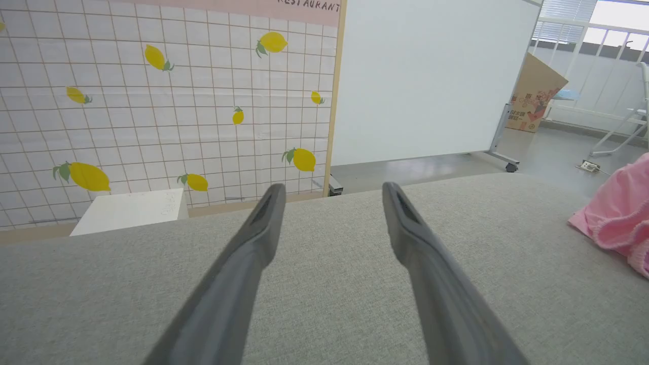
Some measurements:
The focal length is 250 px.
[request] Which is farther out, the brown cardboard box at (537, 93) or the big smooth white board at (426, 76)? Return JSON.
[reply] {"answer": "brown cardboard box"}
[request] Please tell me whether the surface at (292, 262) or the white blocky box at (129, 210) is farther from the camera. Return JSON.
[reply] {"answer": "white blocky box at (129, 210)"}
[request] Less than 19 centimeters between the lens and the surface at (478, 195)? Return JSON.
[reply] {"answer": false}
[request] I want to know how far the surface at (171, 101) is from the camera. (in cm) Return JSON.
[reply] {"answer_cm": 63.0}
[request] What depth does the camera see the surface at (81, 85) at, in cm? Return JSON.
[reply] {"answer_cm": 54.6}
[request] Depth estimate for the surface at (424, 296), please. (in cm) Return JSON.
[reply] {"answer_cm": 7.6}
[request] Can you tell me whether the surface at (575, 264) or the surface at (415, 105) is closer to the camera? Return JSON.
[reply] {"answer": "surface at (575, 264)"}
